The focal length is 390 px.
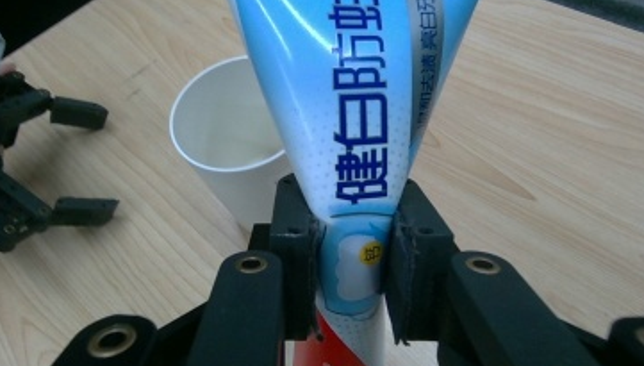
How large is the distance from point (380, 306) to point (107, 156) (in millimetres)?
299

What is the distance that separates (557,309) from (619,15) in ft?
4.282

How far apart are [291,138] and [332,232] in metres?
0.022

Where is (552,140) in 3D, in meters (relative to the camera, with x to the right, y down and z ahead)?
(0.163, -0.030, 0.278)

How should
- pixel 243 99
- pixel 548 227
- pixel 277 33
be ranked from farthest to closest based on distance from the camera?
pixel 548 227
pixel 243 99
pixel 277 33

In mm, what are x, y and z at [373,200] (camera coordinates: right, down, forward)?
(11, 4, 81)

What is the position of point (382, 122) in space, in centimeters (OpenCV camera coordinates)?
(1.2, -1.2, 7.5)

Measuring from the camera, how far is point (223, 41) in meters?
0.361

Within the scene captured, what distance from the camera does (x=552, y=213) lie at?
253 mm

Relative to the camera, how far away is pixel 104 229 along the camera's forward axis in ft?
0.931

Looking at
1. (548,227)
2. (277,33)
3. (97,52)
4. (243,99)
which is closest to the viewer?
(277,33)

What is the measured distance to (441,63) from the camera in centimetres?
7.7

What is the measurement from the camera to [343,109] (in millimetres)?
74

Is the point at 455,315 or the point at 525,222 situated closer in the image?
the point at 455,315

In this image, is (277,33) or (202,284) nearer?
(277,33)

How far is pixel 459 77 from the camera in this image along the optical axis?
313 millimetres

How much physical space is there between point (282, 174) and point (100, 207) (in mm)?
154

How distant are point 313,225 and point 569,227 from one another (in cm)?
23.0

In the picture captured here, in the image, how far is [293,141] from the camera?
7.7 centimetres

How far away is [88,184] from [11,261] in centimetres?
7.5

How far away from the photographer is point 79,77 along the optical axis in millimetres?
363

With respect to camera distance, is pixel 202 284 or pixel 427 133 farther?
pixel 427 133

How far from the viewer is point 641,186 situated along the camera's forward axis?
0.255 m
